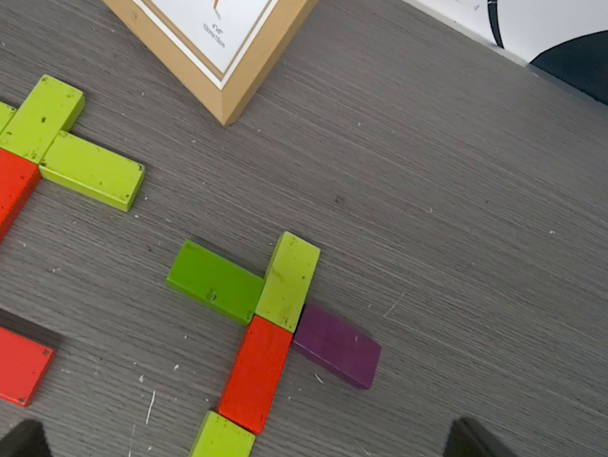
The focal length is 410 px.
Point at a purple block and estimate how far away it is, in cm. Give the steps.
Position in the image: (328, 341)
Edge pixels: (298, 323), (376, 370)
Apparent span = √((376 − 298)² + (370 − 323)²) = 91 px
True span ≈ 5.9 cm
Distance from the camera = focal length × true span / apparent span = 410 × 5.9 / 91 = 26.6 cm
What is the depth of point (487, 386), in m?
0.300
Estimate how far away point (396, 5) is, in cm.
43.4
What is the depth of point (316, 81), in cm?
36.9
